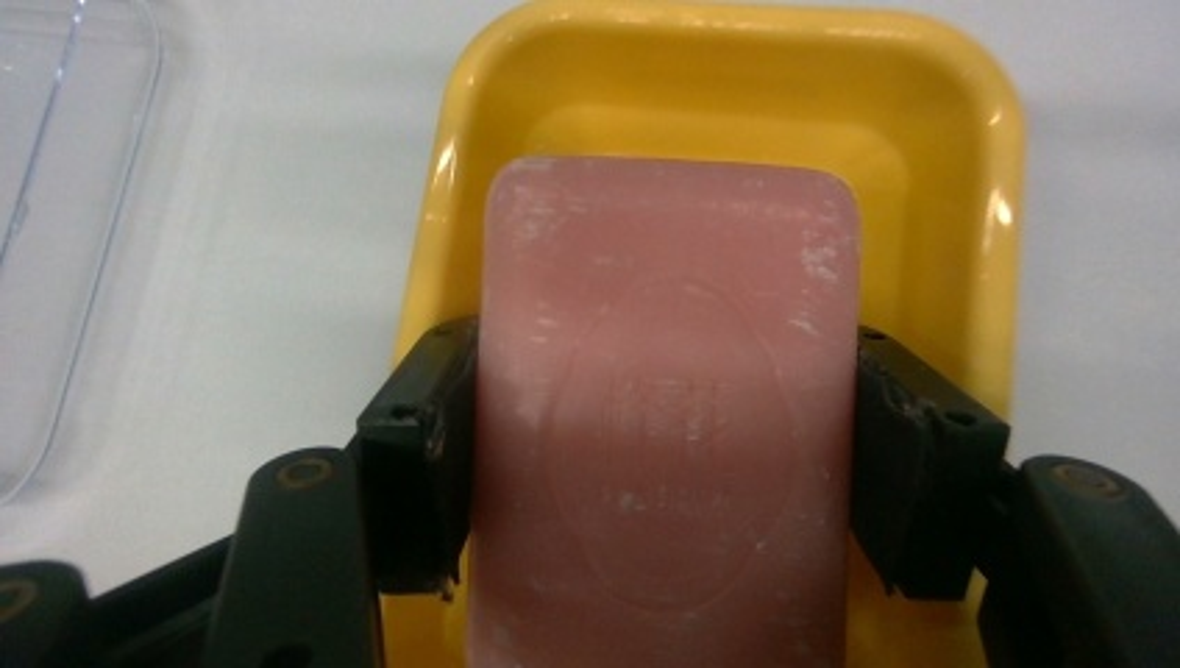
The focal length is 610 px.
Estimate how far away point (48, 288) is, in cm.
14.6
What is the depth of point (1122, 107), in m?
0.124
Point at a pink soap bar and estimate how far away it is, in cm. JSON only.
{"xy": [669, 313], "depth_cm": 7.2}
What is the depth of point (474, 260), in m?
0.104
